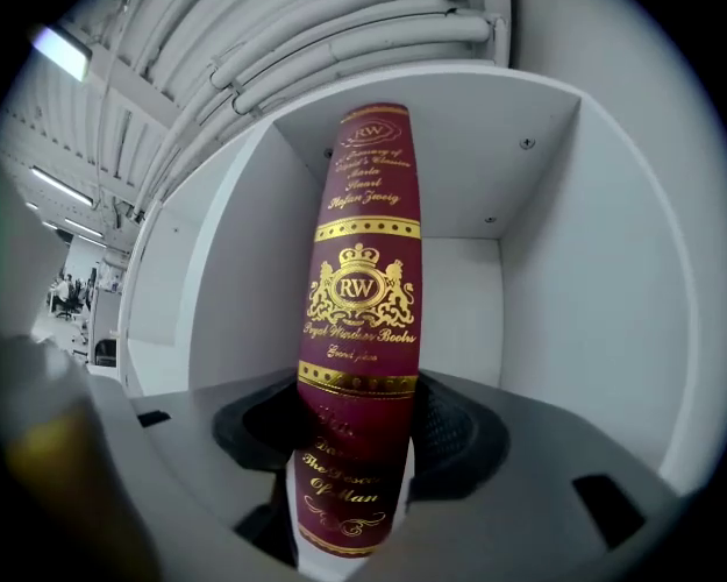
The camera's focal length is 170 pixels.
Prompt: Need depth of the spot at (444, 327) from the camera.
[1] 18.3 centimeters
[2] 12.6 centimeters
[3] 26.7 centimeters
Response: 3

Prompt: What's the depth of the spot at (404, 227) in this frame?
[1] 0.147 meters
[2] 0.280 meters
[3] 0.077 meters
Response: 3

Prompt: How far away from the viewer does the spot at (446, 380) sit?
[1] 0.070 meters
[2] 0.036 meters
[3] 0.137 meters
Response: 1

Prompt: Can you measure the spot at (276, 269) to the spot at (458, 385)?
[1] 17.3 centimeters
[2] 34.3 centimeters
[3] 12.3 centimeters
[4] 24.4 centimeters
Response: 1

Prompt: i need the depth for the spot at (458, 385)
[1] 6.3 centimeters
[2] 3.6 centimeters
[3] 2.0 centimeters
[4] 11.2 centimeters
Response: 1

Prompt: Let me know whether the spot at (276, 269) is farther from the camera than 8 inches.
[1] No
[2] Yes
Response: 1

